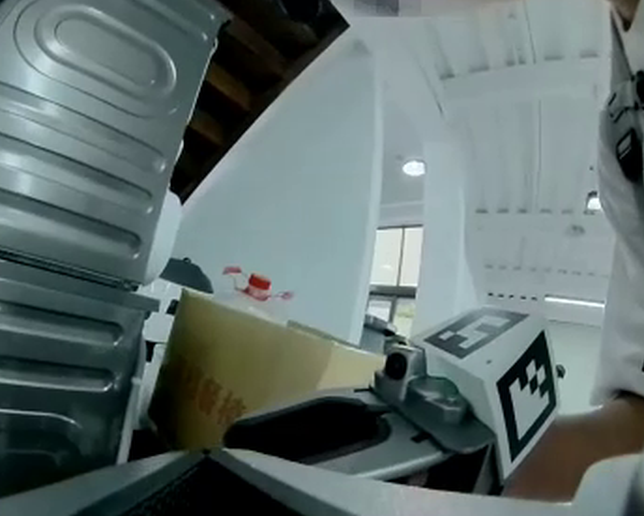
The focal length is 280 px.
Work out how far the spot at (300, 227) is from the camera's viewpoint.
Roughly 55.8 in.

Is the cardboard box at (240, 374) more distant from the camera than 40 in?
No.

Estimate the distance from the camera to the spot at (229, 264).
Roughly 63.4 in.

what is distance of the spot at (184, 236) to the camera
Roughly 78.3 in.

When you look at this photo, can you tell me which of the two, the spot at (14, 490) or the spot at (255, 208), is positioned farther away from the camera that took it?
The spot at (255, 208).

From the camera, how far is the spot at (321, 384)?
Roughly 20.2 in.

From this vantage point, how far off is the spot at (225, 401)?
Roughly 22.8 in.

